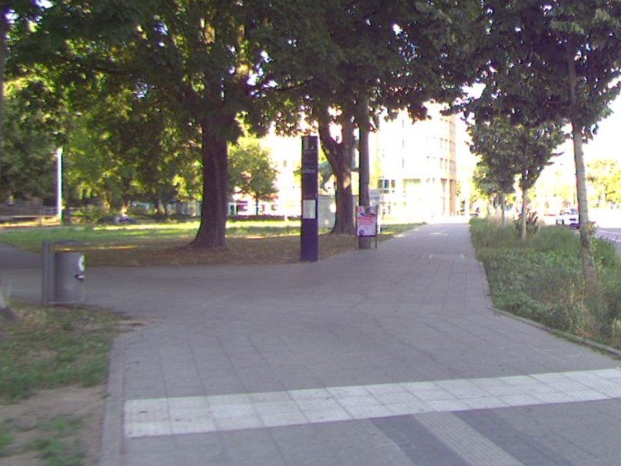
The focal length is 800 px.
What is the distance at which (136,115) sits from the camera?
28.7m

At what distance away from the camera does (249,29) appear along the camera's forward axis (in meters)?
13.1

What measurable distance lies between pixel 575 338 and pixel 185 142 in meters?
23.9

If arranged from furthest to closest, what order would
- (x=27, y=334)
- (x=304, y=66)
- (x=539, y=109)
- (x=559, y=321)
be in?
1. (x=304, y=66)
2. (x=539, y=109)
3. (x=559, y=321)
4. (x=27, y=334)

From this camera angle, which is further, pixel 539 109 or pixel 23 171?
pixel 23 171

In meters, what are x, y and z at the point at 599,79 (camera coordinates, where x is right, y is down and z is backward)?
(4.17, -2.14, -11.01)

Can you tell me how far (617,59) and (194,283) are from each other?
7282 millimetres

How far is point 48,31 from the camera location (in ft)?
28.7

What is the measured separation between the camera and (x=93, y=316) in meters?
9.64

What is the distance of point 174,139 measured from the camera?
99.0 feet

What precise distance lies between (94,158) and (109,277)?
16201 mm

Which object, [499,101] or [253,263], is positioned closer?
[499,101]

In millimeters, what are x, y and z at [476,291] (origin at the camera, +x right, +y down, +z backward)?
(2524, 863, -11923)

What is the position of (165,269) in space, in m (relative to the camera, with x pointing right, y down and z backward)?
(-2.64, 0.66, -16.01)

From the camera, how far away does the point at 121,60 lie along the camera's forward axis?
59.7ft

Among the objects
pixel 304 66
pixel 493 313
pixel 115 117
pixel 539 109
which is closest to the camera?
pixel 493 313

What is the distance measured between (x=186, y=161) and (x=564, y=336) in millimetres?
22764

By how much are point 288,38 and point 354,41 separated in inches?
115

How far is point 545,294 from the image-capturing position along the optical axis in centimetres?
1116

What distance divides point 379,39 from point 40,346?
976cm

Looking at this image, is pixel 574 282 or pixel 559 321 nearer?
pixel 559 321

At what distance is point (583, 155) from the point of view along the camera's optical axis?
36.9 feet

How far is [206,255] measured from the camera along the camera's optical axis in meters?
19.4
